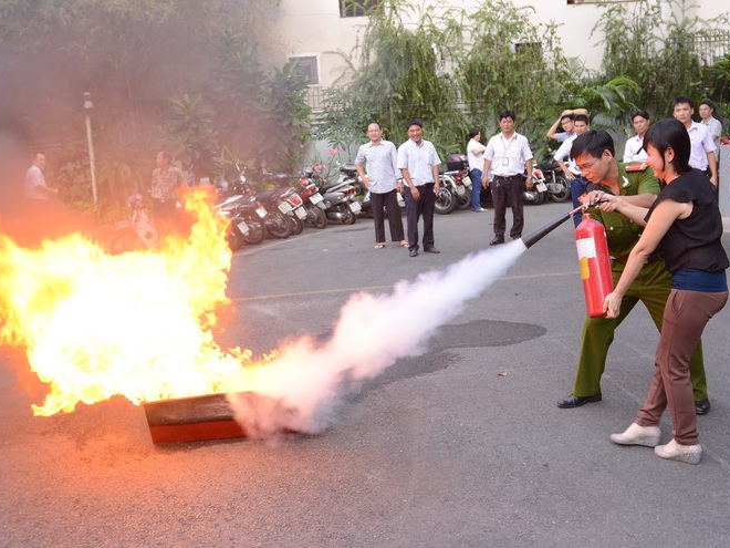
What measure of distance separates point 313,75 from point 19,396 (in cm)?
1879

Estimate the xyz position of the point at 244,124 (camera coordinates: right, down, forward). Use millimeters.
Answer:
(-3093, -3848, 20153)

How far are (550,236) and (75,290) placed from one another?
9.05 m

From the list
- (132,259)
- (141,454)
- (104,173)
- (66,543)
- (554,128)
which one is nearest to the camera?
(66,543)

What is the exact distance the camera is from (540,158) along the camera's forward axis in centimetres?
2075

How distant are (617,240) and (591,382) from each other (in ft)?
3.13

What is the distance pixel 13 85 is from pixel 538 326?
17426 millimetres

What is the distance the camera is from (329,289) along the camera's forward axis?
9.52 metres

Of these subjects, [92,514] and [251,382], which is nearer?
[92,514]

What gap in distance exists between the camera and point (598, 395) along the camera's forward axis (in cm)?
514

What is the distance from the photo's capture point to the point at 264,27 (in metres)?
22.5

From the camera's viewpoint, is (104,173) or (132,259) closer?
(132,259)

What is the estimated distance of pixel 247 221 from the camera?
14.3 metres

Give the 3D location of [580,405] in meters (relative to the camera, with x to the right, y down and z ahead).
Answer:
(1.39, 0.85, 5.11)

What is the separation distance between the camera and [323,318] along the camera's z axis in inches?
315

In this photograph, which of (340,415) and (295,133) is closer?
(340,415)

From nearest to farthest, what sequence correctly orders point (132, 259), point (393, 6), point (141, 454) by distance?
point (141, 454)
point (132, 259)
point (393, 6)

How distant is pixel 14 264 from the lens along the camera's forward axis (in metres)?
5.49

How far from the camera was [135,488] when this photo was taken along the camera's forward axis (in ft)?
13.7

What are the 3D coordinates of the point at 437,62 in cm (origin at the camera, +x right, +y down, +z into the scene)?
(209, -610, 2269)

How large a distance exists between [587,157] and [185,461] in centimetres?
295

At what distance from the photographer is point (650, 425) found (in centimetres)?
441

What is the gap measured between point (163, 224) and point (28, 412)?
24.2ft
